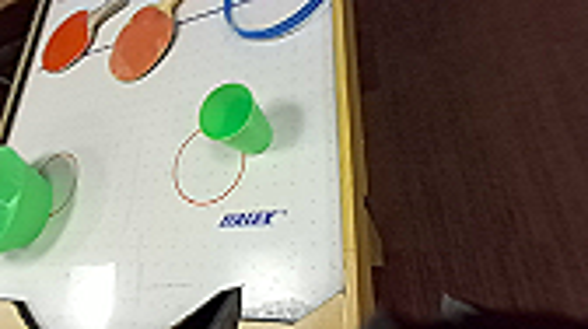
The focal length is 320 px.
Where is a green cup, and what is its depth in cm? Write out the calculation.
Position in the image: (232, 120)
Edges: (221, 137), (253, 105)
Size in pixels = √((253 - 221)² + (137 - 105)²) = 45 px
Real size ≈ 6.2 cm
Distance = focal length · real size / size in pixels = 320 · 6.2 / 45 = 44.1 cm
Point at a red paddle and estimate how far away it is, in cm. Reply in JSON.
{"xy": [71, 36], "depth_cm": 71.2}
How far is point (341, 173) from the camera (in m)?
0.375
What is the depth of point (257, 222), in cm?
40.1
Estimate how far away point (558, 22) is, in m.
1.074
